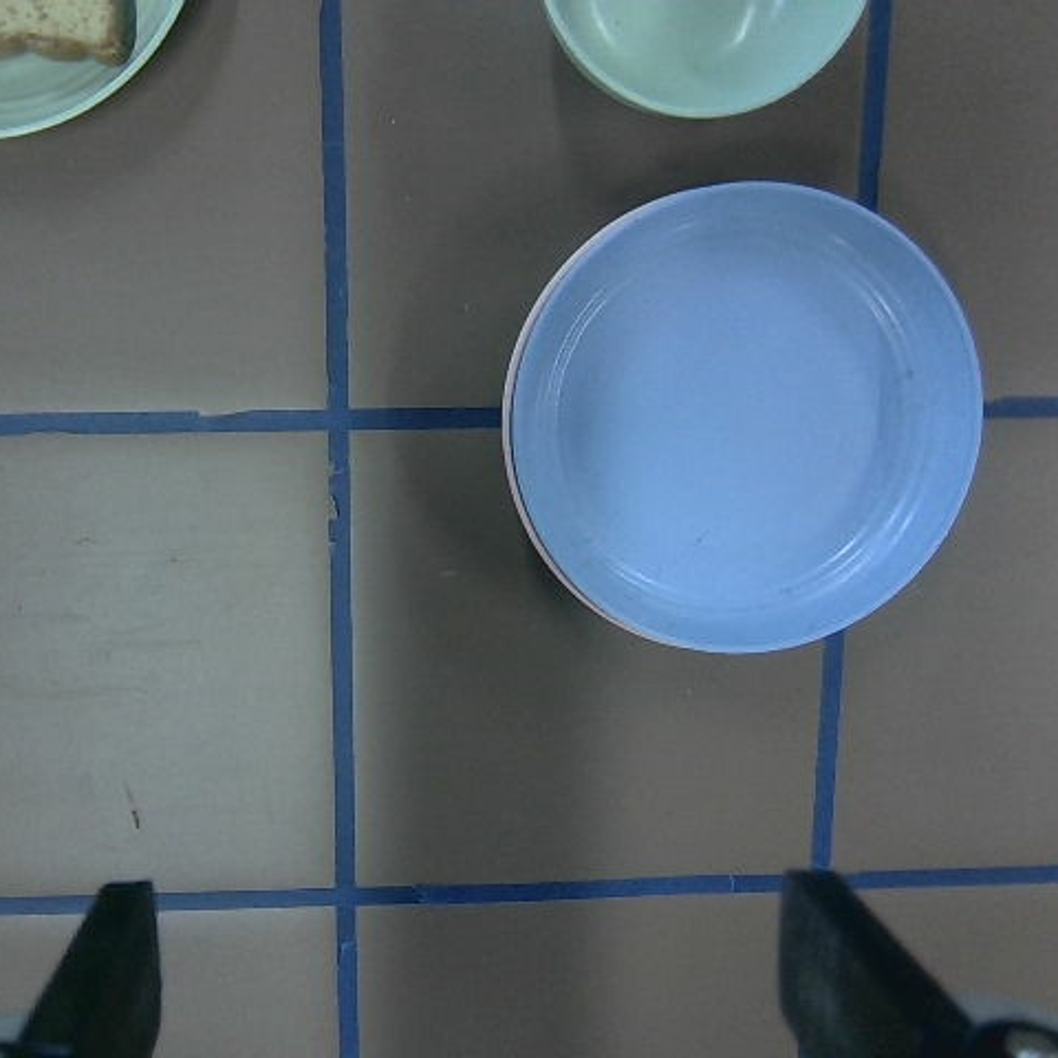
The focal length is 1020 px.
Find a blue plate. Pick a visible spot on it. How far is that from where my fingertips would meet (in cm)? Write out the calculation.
Where the fingertips would meet: pixel (462, 899), depth ≈ 16.0 cm
Blue plate: pixel (746, 406), depth ≈ 47.2 cm
Forward = object depth - fingertip depth = 47.2 - 16.0 = 31.2 cm
Right of the fingertips ≈ 15.5 cm
Down from the fingertips ≈ -11.6 cm
Straight-line distance = sqrt(forward^2 + right^2 + down^2) = sqrt(31.2^2 + 15.5^2 + (-11.6)^2) = 36.7 cm
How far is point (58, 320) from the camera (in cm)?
46.4
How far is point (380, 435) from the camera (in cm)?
47.9
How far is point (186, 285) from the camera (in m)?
0.464
